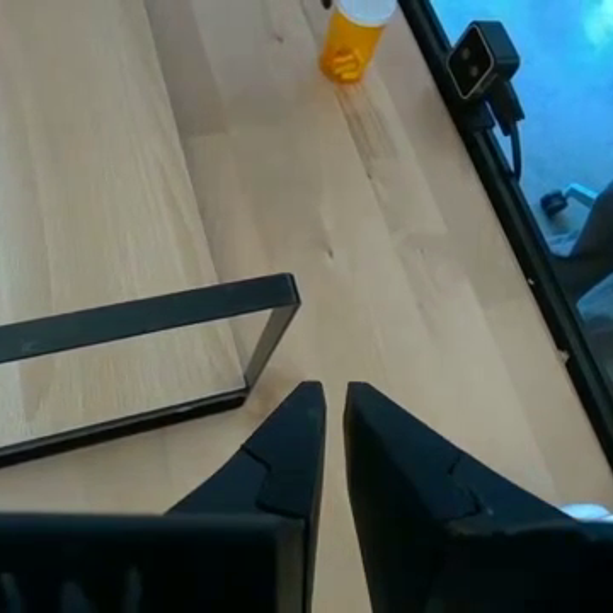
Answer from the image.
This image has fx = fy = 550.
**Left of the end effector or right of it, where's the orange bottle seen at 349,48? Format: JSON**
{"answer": "right"}

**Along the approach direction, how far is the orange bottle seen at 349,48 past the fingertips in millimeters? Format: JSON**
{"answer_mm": 373}

